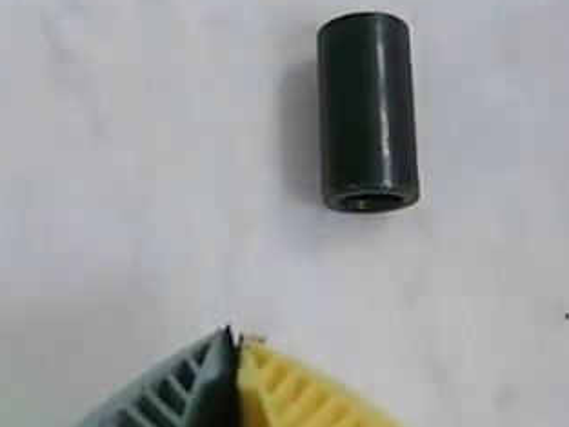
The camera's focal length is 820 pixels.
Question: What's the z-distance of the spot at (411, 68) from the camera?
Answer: I'd say 0.158m.

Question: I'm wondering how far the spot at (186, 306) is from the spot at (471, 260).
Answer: 0.056m

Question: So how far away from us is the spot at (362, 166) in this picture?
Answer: 0.149m, roughly.

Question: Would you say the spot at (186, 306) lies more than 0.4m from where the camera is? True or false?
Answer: false

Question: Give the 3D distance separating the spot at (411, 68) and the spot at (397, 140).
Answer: Roughly 0.017m.

